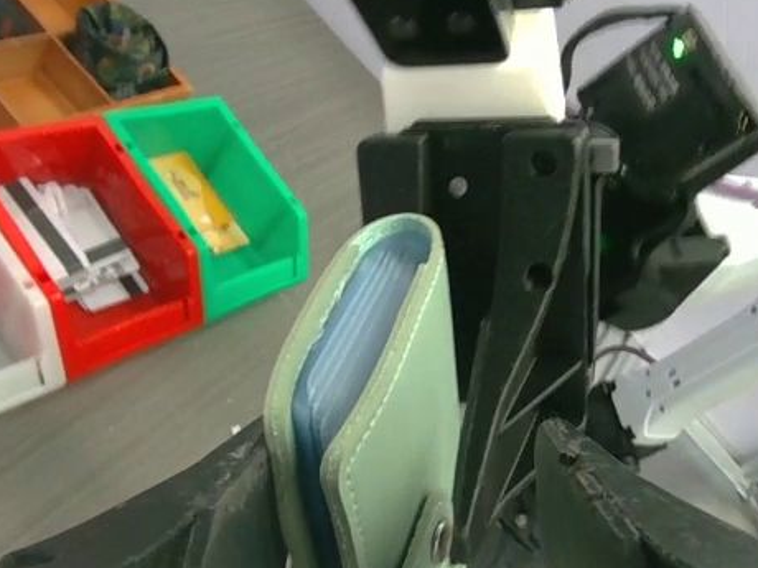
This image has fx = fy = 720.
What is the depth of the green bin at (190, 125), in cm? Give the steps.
True size ≈ 18.6 cm
Edge pixels: (173, 103), (270, 294)
Size in the image = √((270 − 173)² + (294 − 103)²) = 214 px
Depth = focal length × true size ÷ size in the image = 720 × 18.6 ÷ 214 = 62.6 cm
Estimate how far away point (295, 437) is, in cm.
12.1
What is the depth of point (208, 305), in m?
0.583
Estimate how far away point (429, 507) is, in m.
0.156
